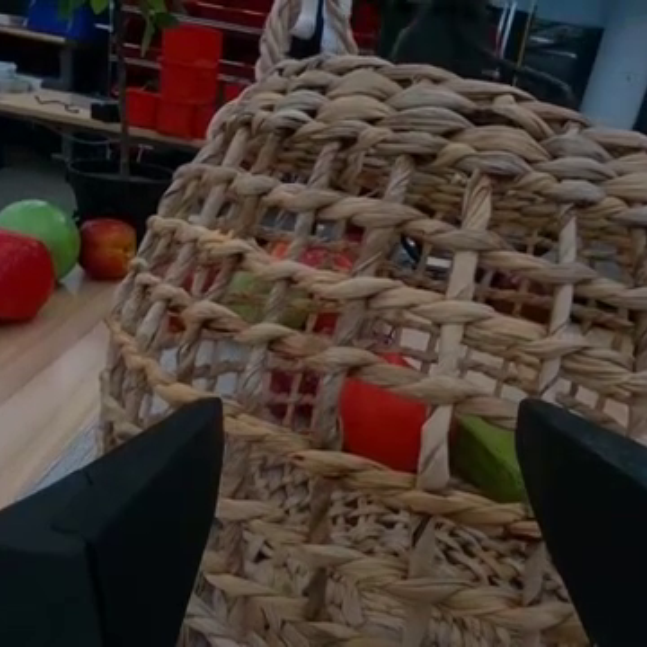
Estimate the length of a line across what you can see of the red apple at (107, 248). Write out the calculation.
Actual span ≈ 6.2 cm
Edges: (107, 220), (107, 279)
Span in pixels = 279 − 220 = 59 px
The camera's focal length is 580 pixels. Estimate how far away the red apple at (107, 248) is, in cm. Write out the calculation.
Depth = focal length × actual span / span in pixels = 580 × 6.2 / 59 = 60.9 cm
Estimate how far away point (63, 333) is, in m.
0.498
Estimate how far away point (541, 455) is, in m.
0.097
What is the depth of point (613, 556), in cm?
7.8
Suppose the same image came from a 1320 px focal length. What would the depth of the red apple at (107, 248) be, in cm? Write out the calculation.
Depth = focal length × actual span / span in pixels = 1320 × 6.2 / 59 = 138.7 cm
